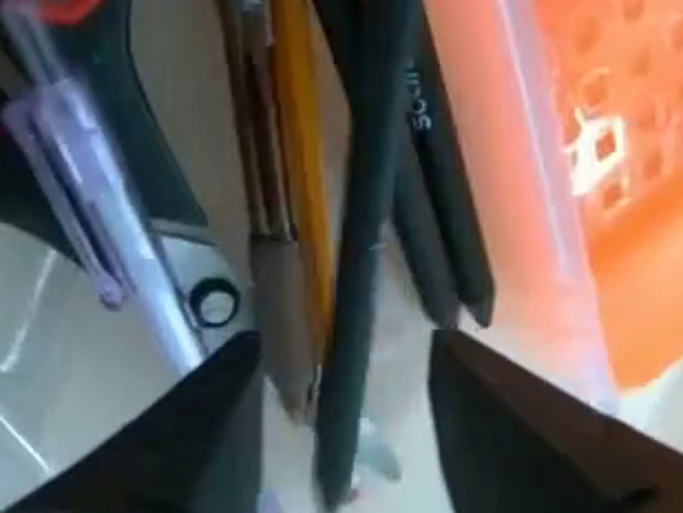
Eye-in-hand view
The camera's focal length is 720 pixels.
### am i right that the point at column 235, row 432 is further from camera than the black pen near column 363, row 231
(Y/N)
N

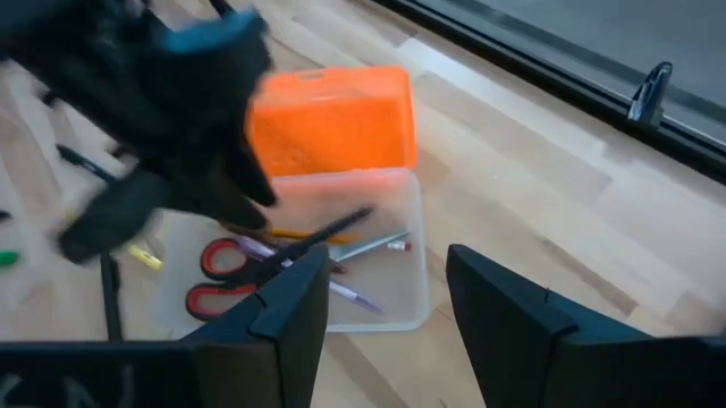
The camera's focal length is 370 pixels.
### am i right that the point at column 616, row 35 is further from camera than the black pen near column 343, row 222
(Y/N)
Y

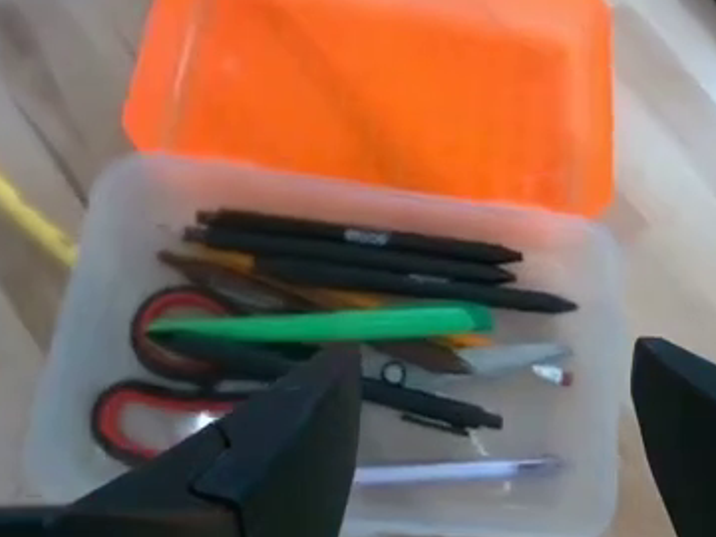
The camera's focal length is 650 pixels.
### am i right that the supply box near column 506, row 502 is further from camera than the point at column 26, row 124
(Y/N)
N

